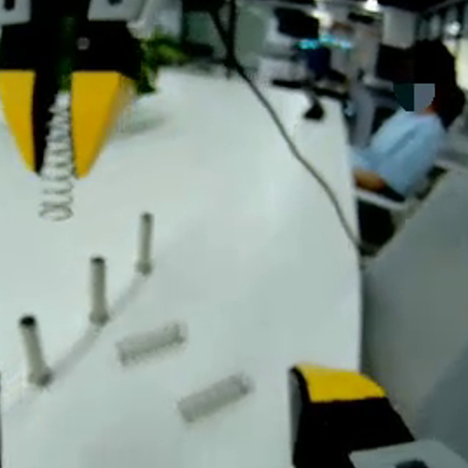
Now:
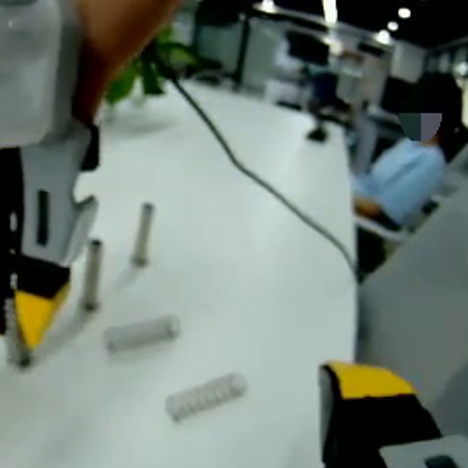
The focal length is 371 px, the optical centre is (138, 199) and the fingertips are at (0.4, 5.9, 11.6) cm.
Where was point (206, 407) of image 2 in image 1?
[217, 407]
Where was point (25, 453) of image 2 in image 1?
[50, 464]
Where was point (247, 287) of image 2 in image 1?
[251, 282]
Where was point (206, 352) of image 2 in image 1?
[213, 352]
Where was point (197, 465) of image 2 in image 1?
[210, 463]
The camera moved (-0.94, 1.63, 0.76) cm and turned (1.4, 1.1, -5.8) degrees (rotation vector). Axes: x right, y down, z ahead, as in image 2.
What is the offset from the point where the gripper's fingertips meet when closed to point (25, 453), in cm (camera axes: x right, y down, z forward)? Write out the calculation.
Same point in image 1: (50, 464)
Lens distortion: too large to triangulate
Estimated depth ≈ 15.5 cm
Right of the camera ≈ -6.0 cm
Down from the camera ≈ 13.3 cm
Offset = (right, down, depth) − fingertips = (-6.0, 13.3, 15.5) − (0.4, 5.9, 11.6) = (-6.4, 7.4, 3.9) cm
Between the fingers? no
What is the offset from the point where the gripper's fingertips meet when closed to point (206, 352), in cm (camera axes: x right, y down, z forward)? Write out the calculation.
Same point in image 1: (213, 352)
Lens distortion: too large to triangulate
Estimated depth ≈ 24.6 cm
Right of the camera ≈ 4.8 cm
Down from the camera ≈ 10.9 cm
Offset = (right, down, depth) − fingertips = (4.8, 10.9, 24.6) − (0.4, 5.9, 11.6) = (4.4, 5.0, 13.0) cm
Between the fingers? no
